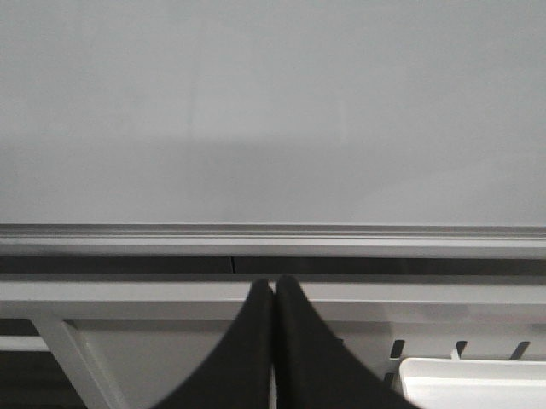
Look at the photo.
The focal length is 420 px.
Depth reading at the white tray at (x=473, y=383)?
a. 5.9 in
b. 11.0 in
b
What is the depth value of the spot at (x=221, y=168)?
a. 31.6 in
b. 9.3 in
c. 14.0 in
d. 21.0 in
b
Which is farther from the spot the photo was taken from, the spot at (x=331, y=136) or the spot at (x=273, y=325)?
a. the spot at (x=331, y=136)
b. the spot at (x=273, y=325)
a
Camera-wise, the spot at (x=326, y=216) or the spot at (x=250, y=89), which is closer?
a. the spot at (x=250, y=89)
b. the spot at (x=326, y=216)
a
